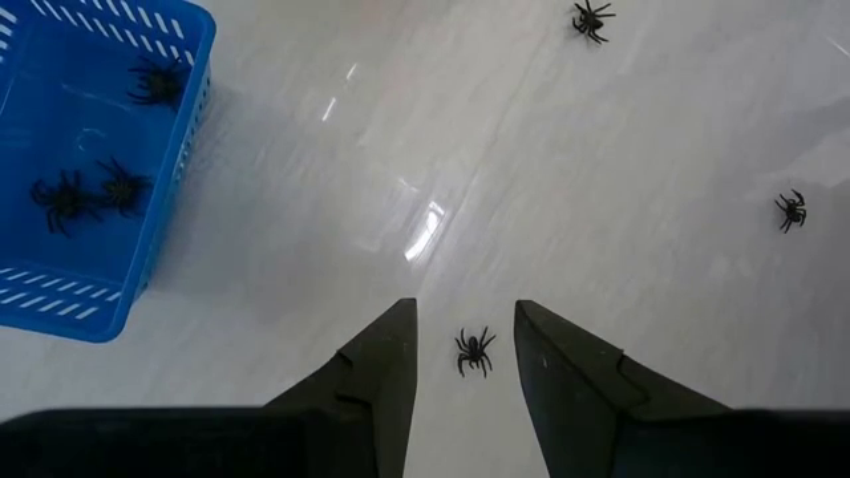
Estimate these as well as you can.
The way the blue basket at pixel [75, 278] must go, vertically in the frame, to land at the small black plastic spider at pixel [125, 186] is up.
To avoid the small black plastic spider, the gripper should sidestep right.
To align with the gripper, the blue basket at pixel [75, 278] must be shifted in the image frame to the right.
